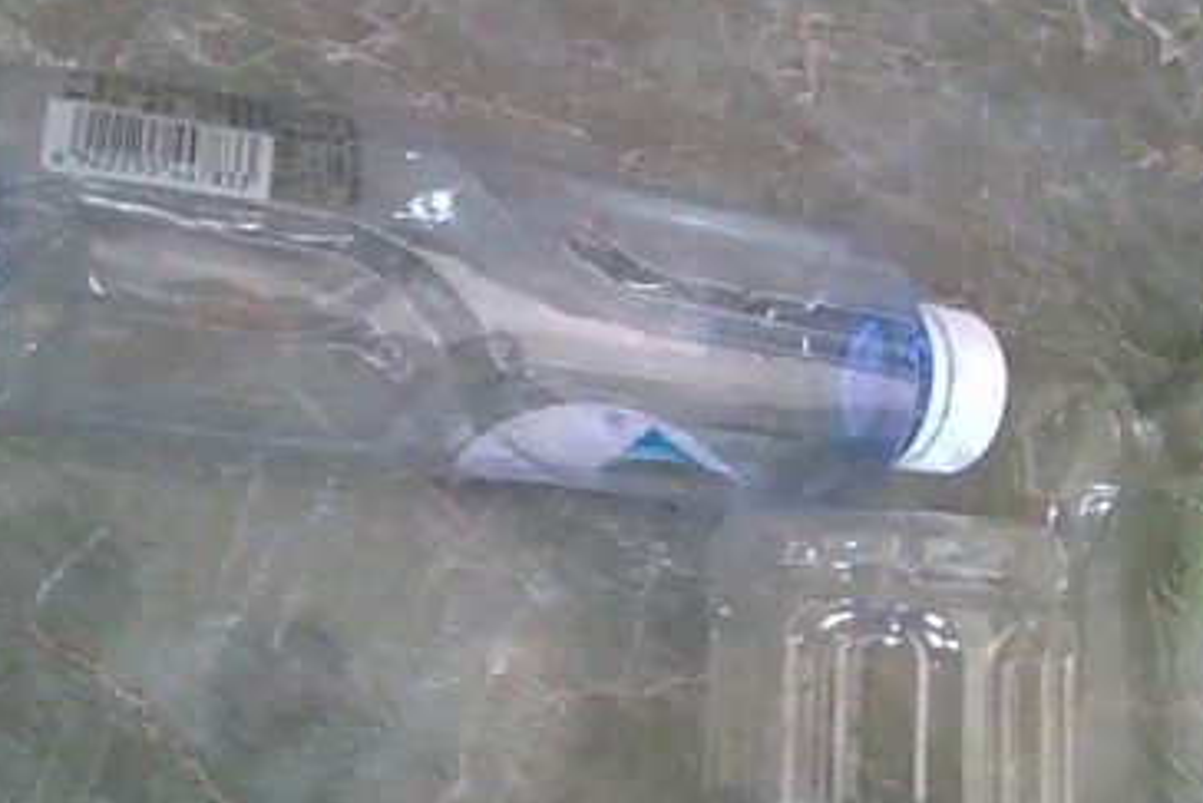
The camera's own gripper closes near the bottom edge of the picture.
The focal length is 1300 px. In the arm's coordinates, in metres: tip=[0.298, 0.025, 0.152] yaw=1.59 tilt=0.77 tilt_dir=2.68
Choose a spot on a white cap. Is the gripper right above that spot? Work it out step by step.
White cap: at (966, 418)
Spot straight below the gripper: (234, 678)
Gap right in the picture ≈ 0.124 m
Gap up in the picture ≈ 0.045 m
Picture right, in the arm's axes = (cos(yaw), sin(yaw)) = (cos(1.59), sin(1.59)) = (-0.019, 1.000)
Picture up, in the arm's axes = (-sin(yaw), cos(yaw)) = (-1.000, -0.019)
Move = gap right · picture right + gap up · picture up = 0.124 · (-0.019, 1.000) + 0.045 · (-1.000, -0.019) = (-0.047, 0.123) m
Goal = tip + move = (0.298, 0.025) + (-0.047, 0.123) = (0.251, 0.148) m
Distance to move = √((-0.047)² + 0.123²) = 0.132 m
Lined up (within 0.02 m)? 0.132 ≥ 0.02, so no
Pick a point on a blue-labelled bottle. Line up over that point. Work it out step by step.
Blue-labelled bottle: at (203, 262)
Spot straight below the gripper: (234, 678)
Gap right in the picture ≈ -0.015 m
Gap up in the picture ≈ 0.060 m
Picture right, in the arm's axes = (cos(yaw), sin(yaw)) = (cos(1.59), sin(1.59)) = (-0.019, 1.000)
Picture up, in the arm's axes = (-sin(yaw), cos(yaw)) = (-1.000, -0.019)
Move = gap right · picture right + gap up · picture up = -0.015 · (-0.019, 1.000) + 0.060 · (-1.000, -0.019) = (-0.060, -0.016) m
Goal = tip + move = (0.298, 0.025) + (-0.060, -0.016) = (0.238, 0.009) m
Distance to move = √((-0.060)² + (-0.016)²) = 0.062 m
Lined up before the move (within 0.02 m)? 0.062 ≥ 0.02, so no
